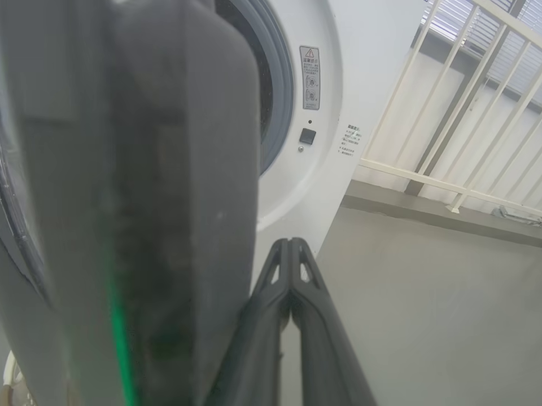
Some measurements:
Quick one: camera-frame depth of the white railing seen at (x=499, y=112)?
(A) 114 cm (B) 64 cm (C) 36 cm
A
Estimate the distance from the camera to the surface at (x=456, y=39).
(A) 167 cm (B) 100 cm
B
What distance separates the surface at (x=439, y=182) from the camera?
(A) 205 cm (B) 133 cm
B
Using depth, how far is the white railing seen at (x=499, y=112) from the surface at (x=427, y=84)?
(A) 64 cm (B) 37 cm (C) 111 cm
B
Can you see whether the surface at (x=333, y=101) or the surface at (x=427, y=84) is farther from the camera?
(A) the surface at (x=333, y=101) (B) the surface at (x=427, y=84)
B
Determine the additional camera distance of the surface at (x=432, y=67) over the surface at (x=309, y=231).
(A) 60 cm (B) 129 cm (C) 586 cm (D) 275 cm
A
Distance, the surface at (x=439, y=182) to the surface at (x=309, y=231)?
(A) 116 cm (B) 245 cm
A
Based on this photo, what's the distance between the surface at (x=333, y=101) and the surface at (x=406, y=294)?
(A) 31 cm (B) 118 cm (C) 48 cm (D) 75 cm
D
